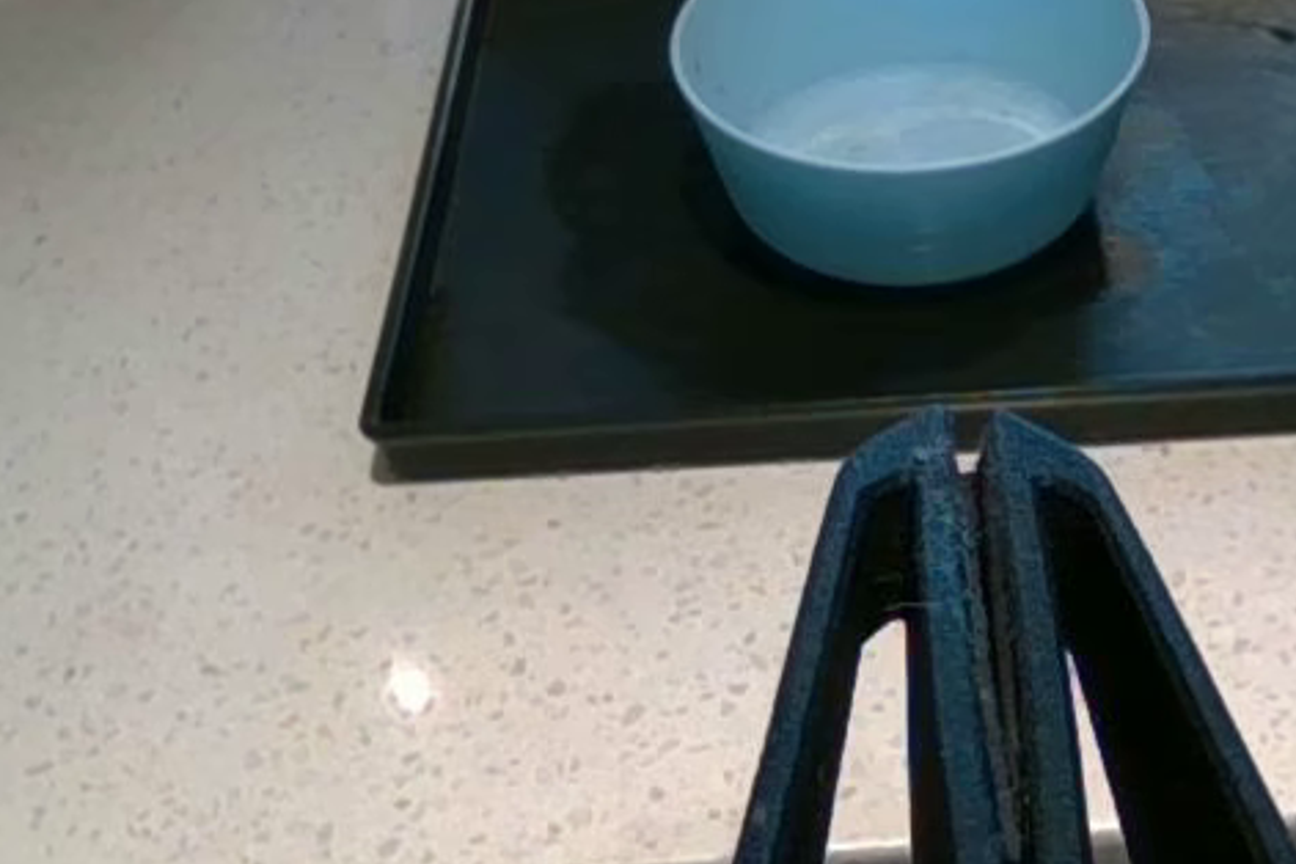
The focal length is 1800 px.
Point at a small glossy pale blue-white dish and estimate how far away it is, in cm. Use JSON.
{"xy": [903, 53], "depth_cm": 50.1}
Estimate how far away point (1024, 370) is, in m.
0.43
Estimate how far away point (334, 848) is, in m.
0.36
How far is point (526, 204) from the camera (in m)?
0.48
